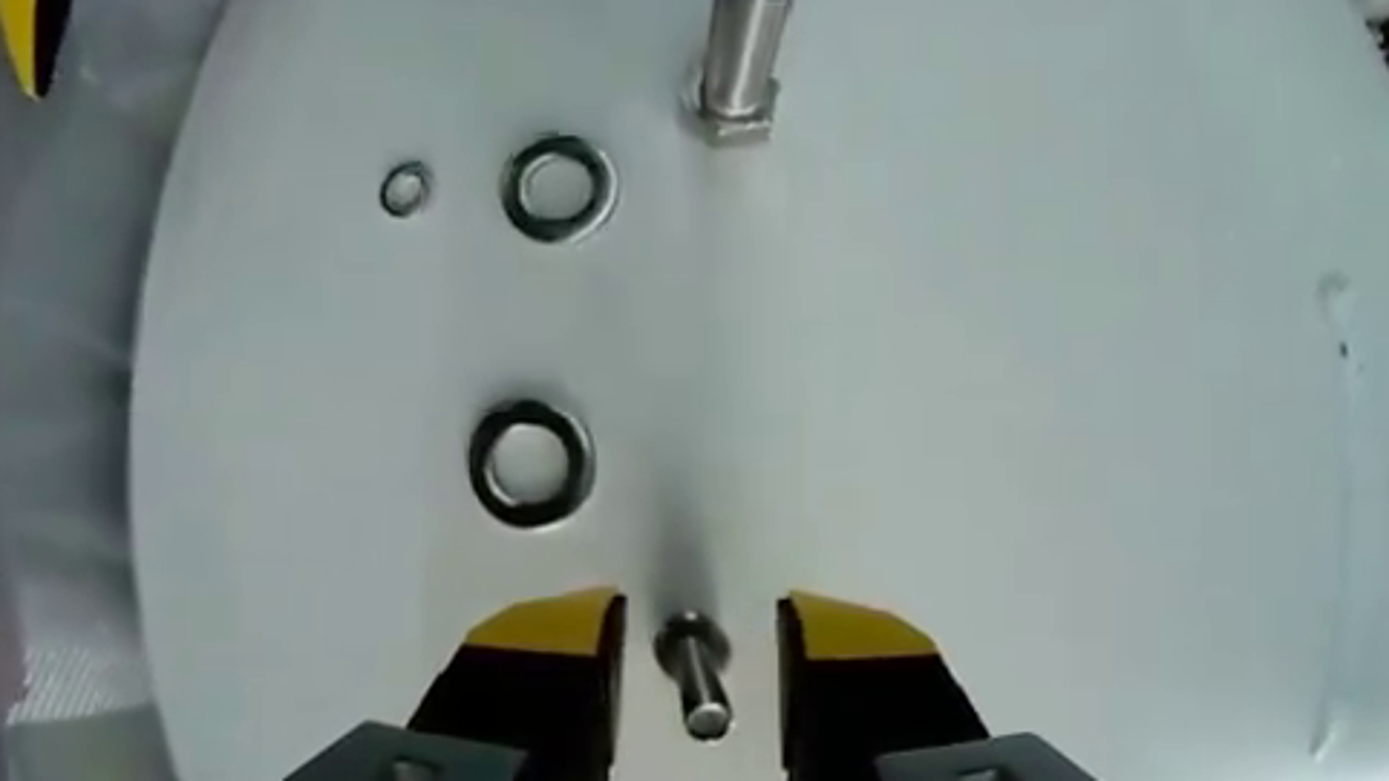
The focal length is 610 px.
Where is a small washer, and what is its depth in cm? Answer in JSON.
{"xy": [551, 508], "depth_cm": 15.6}
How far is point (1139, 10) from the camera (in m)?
0.224
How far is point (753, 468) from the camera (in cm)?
16.2
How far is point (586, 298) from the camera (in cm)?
17.1
